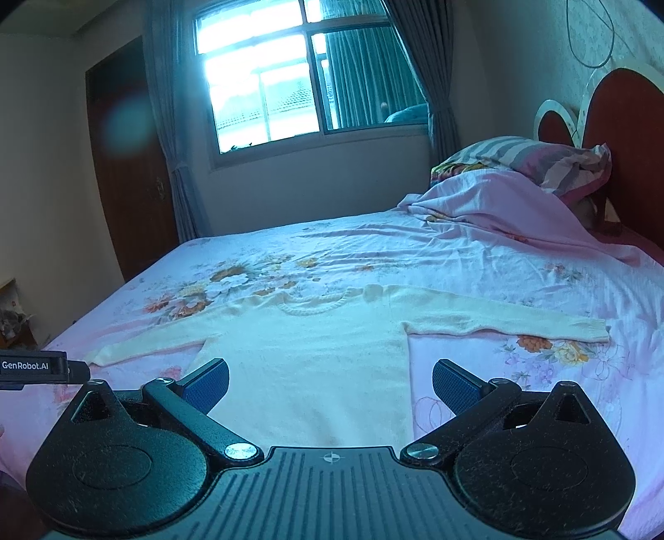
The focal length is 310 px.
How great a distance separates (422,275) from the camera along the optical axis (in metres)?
0.713

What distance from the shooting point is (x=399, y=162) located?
199.1cm

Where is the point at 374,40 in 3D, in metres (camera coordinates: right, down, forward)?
(0.319, -1.858, 1.782)

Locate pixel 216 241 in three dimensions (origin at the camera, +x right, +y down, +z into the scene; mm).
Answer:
(-584, -231, 1486)

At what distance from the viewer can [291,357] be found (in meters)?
0.504

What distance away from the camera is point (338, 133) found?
1995mm

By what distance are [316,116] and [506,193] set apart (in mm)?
1661

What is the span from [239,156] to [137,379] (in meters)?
1.990

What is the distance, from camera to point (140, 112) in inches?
75.00

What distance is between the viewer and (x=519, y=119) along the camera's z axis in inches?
55.68

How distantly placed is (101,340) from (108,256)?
2.385 m

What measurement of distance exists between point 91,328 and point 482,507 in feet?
3.441

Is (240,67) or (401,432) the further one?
(240,67)

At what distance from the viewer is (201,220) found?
2161 millimetres

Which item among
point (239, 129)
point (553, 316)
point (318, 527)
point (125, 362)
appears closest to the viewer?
point (318, 527)

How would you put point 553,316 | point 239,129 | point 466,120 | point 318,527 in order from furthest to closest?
point 239,129, point 466,120, point 553,316, point 318,527

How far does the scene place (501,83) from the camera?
4.788 feet

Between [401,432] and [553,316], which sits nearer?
[401,432]

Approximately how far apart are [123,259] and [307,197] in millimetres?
1895

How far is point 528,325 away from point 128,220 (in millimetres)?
2937

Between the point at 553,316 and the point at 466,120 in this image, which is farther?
the point at 466,120

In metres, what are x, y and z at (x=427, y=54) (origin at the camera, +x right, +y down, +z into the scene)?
(0.646, -1.564, 1.585)

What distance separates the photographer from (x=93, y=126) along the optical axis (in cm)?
195.7
